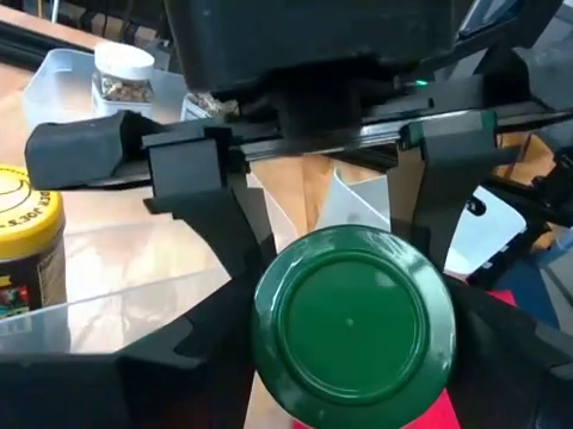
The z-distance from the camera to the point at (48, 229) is 159 millimeters.
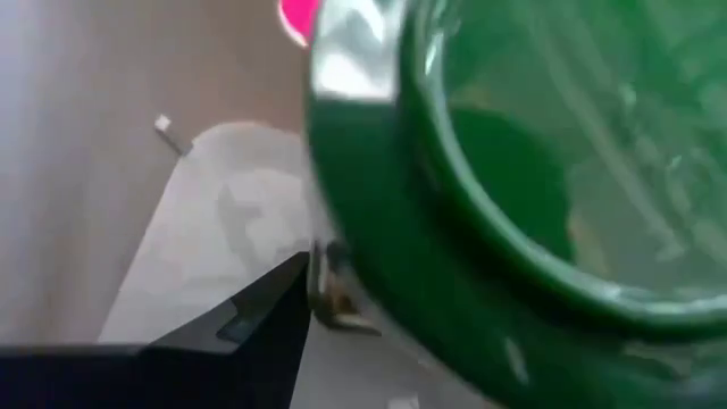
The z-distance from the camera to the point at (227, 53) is 142 millimeters.
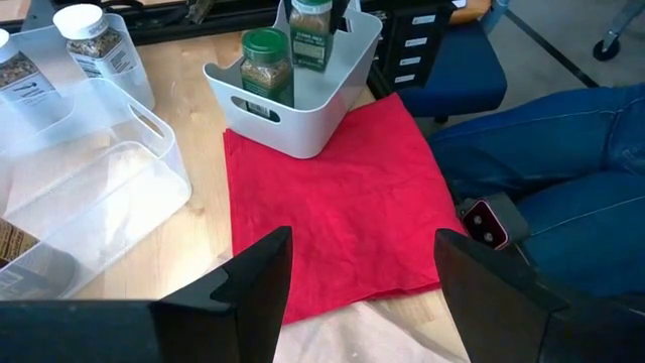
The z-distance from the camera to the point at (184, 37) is 484 millimeters.
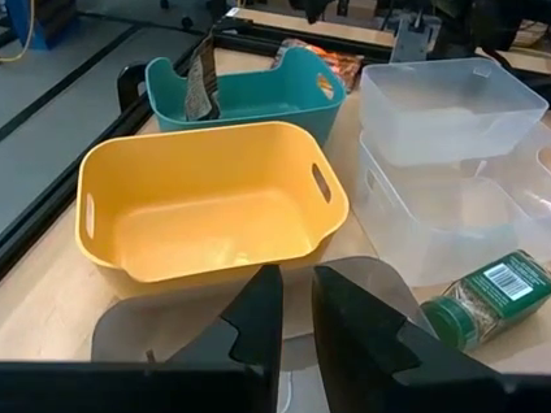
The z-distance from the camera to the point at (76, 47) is 2530 millimeters.
